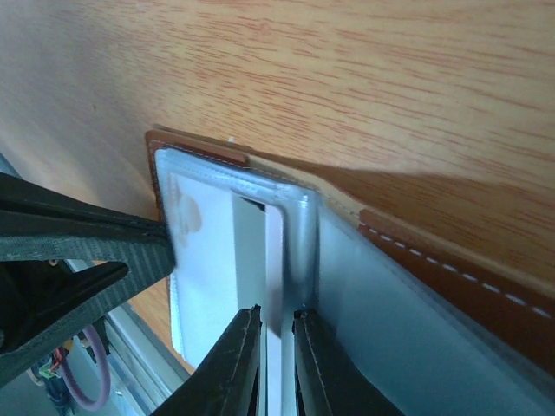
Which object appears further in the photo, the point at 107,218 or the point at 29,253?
the point at 107,218

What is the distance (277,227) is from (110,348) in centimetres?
27.3

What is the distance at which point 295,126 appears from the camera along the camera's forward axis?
0.084 metres

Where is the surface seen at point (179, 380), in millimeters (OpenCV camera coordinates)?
(-61, 113, 219)

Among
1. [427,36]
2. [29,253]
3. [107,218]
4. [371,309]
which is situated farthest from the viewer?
[107,218]

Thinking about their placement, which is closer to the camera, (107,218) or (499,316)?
(499,316)

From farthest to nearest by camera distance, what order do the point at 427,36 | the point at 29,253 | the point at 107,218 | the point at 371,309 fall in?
the point at 107,218, the point at 29,253, the point at 371,309, the point at 427,36

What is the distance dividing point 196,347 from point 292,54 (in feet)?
0.391

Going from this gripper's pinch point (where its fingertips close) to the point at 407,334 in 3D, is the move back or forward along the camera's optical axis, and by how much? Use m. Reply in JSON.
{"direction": "back", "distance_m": 0.019}

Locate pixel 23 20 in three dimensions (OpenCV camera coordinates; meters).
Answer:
(-0.149, -0.110, 0.201)

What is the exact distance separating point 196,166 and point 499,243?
0.082 m

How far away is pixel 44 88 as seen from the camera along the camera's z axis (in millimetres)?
213

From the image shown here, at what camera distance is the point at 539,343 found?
6.1 cm

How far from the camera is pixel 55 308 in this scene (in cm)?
12.9

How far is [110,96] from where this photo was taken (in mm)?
151

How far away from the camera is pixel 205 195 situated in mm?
107

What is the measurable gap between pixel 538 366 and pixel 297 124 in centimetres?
6.9

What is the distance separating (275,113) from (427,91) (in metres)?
0.038

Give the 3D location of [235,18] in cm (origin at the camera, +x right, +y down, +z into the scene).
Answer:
(-1.0, -4.8, 8.8)

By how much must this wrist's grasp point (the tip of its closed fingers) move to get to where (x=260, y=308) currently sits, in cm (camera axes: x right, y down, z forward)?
(-0.5, -0.6, -0.2)

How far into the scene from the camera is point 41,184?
29.6 cm

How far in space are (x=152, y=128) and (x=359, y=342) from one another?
106mm

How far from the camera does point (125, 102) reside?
143 millimetres

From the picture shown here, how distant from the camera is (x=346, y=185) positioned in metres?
0.079

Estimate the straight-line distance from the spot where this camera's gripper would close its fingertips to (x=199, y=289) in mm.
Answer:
43

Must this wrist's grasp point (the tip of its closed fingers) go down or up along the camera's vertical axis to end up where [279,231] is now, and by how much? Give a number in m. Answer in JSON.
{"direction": "up", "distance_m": 0.027}

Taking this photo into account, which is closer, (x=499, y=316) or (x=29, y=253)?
(x=499, y=316)
